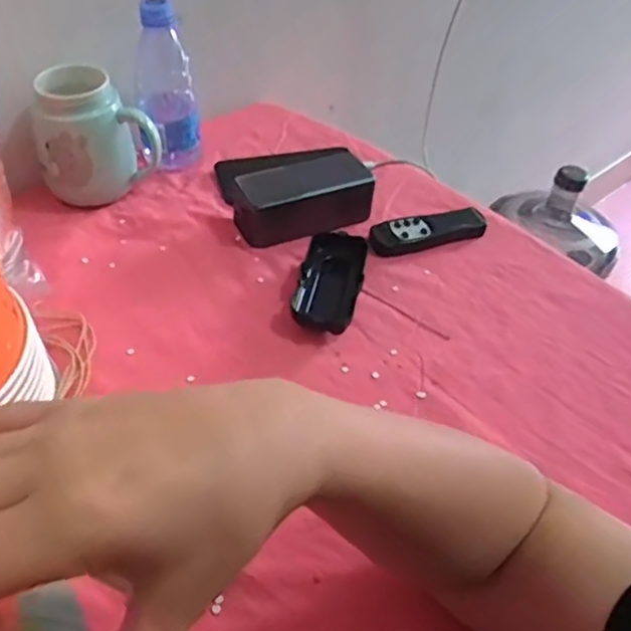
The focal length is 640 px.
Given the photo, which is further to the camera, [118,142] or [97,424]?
[118,142]

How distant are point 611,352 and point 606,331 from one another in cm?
3.0

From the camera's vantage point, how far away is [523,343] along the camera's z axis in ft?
1.794

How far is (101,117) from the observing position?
0.584 metres

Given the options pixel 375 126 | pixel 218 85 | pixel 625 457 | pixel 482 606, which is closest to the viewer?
pixel 482 606

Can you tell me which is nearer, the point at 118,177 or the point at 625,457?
the point at 625,457

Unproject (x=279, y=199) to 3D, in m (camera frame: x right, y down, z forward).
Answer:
(-0.033, -0.106, 0.586)

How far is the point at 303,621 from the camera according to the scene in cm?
36.8

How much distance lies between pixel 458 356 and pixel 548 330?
0.290 ft

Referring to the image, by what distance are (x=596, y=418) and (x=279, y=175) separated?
0.337 m

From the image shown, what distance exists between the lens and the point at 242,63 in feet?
4.221

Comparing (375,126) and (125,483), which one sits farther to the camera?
(375,126)

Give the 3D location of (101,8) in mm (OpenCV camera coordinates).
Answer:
(-419, -601, 1242)

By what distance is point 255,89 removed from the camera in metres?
1.296

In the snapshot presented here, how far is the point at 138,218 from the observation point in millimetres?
608

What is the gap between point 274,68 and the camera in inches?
48.84

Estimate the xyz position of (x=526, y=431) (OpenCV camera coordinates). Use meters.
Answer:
(0.153, 0.085, 0.479)

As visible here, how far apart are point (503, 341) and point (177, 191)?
1.157 feet

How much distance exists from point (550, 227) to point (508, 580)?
1222 mm

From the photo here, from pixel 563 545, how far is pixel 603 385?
0.716 ft

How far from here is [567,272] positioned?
0.623 m

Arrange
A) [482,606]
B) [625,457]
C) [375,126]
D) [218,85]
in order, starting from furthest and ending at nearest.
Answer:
[218,85] → [375,126] → [625,457] → [482,606]

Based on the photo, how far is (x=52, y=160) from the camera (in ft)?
1.922
